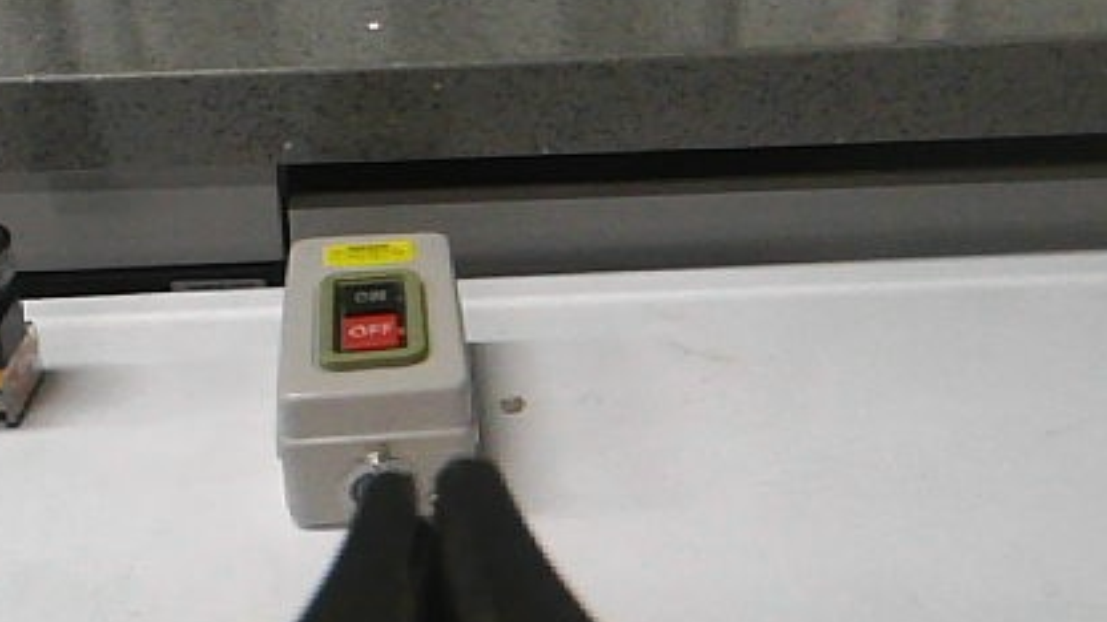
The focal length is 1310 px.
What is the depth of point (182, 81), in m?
0.492
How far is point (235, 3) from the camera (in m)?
0.577
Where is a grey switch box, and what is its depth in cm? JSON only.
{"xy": [371, 397], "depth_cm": 37.7}
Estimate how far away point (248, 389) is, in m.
0.471
